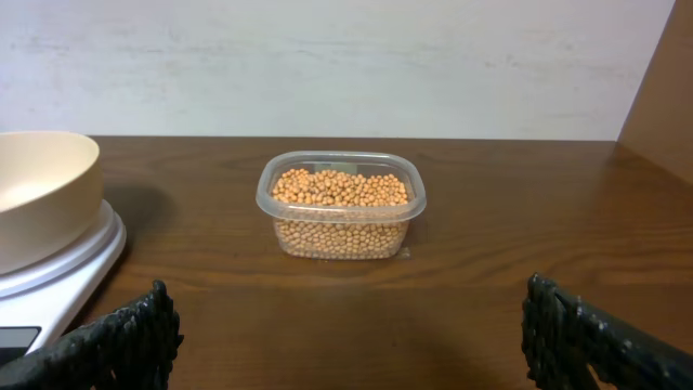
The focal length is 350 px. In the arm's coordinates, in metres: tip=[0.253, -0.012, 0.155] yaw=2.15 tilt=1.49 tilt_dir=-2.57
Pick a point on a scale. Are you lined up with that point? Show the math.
Scale: at (47, 290)
Spot straight below the gripper: below the picture
Gap right in the picture: about -0.236 m
Gap up in the picture: about 0.139 m
Picture right, in the arm's axes = (cos(yaw), sin(yaw)) = (cos(2.15), sin(2.15)) = (-0.547, 0.837)
Picture up, in the arm's axes = (-sin(yaw), cos(yaw)) = (-0.837, -0.547)
Move = gap right * picture right + gap up * picture up = -0.236 * (-0.547, 0.837) + 0.139 * (-0.837, -0.547) = (0.013, -0.274) m
New position = tip + move = (0.253, -0.012) + (0.013, -0.274) = (0.266, -0.286) m
Length of the move = sqrt(0.013^2 + (-0.274)^2) = 0.274 m
Lined up (within 0.02 m)? 0.274 >= 0.02, so no
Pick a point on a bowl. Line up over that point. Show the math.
Bowl: at (61, 194)
Spot straight below the gripper: below the picture
Gap right in the picture: about -0.211 m
Gap up in the picture: about 0.161 m
Picture right, in the arm's axes = (cos(yaw), sin(yaw)) = (cos(2.15), sin(2.15)) = (-0.547, 0.837)
Picture up, in the arm's axes = (-sin(yaw), cos(yaw)) = (-0.837, -0.547)
Move = gap right * picture right + gap up * picture up = -0.211 * (-0.547, 0.837) + 0.161 * (-0.837, -0.547) = (-0.019, -0.265) m
New position = tip + move = (0.253, -0.012) + (-0.019, -0.265) = (0.234, -0.277) m
Length of the move = sqrt((-0.019)^2 + (-0.265)^2) = 0.266 m
Already lined up (within 0.02 m)? 0.266 >= 0.02, so no
